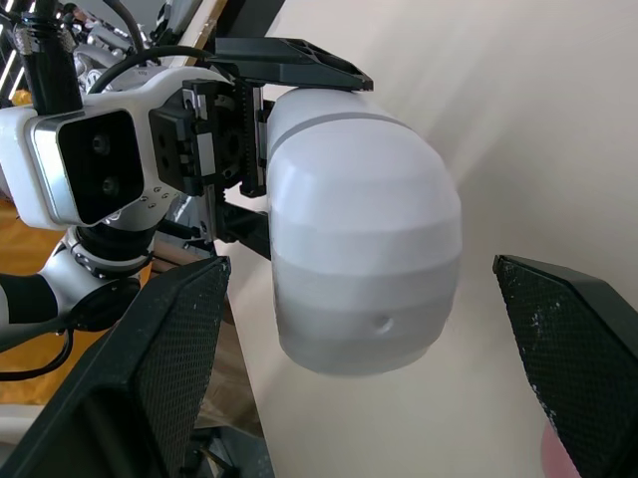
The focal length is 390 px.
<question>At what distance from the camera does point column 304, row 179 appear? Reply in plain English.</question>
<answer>From the viewpoint of this photo, point column 304, row 179 is 8.2 centimetres away.</answer>
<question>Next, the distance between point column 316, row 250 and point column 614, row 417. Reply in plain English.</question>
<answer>distance from point column 316, row 250 to point column 614, row 417 is roughly 5.7 centimetres</answer>
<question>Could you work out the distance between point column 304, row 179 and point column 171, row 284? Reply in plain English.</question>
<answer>distance from point column 304, row 179 to point column 171, row 284 is roughly 3.4 centimetres</answer>
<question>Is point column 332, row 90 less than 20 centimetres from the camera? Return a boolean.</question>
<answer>true</answer>
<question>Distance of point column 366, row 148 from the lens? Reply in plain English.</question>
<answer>Along the camera's viewing axis, point column 366, row 148 is 8.6 centimetres out.</answer>
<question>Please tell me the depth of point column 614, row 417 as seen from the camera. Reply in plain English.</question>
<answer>From where the picture was taken, point column 614, row 417 is about 6.1 centimetres away.</answer>
